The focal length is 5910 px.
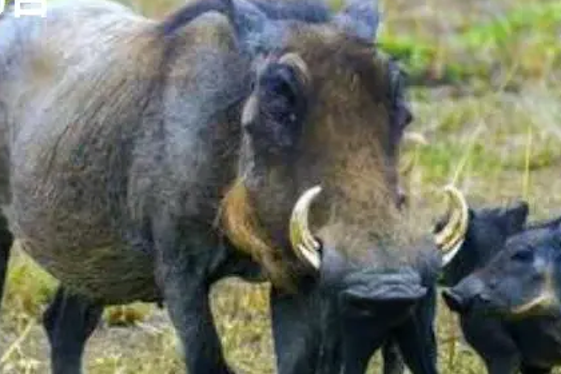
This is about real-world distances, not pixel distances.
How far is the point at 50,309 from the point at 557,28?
35.8 ft

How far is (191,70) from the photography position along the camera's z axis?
14000 mm

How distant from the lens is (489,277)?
45.9 feet

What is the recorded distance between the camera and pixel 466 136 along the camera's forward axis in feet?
76.4

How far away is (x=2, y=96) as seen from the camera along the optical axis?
51.9ft

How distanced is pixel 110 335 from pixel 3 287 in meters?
1.82

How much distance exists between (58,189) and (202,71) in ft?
3.74

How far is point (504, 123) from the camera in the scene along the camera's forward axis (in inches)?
939

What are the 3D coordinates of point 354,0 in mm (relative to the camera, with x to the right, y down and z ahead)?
(173, -435, 13797)

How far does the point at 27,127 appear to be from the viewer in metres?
15.4

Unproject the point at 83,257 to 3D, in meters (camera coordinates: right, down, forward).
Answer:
(-0.50, 0.18, 14.85)

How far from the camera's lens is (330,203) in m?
12.8

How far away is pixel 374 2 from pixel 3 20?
102 inches

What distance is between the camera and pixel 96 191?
14.6 meters

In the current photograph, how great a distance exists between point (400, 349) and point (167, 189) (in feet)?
2.30

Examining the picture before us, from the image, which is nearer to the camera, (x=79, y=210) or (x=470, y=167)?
(x=79, y=210)

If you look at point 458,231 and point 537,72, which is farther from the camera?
point 537,72

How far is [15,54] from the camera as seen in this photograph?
52.1 feet

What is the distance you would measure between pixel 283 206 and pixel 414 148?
24.6 feet

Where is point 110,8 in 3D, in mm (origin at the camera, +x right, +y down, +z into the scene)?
(-468, -490, 16251)

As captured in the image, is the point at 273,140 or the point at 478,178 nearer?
the point at 273,140
